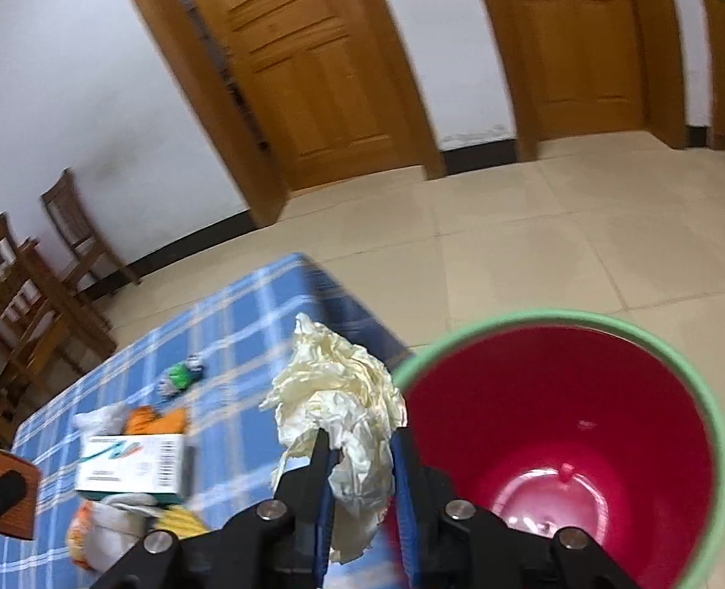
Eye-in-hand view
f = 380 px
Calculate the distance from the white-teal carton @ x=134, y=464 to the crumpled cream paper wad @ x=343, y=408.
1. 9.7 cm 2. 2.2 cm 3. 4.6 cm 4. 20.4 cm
4
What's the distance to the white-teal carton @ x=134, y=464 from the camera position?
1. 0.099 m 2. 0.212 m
2
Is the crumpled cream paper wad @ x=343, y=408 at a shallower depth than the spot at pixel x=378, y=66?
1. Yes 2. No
1
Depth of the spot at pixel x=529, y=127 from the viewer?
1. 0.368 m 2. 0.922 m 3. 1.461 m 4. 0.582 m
3
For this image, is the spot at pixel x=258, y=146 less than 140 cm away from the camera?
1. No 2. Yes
1
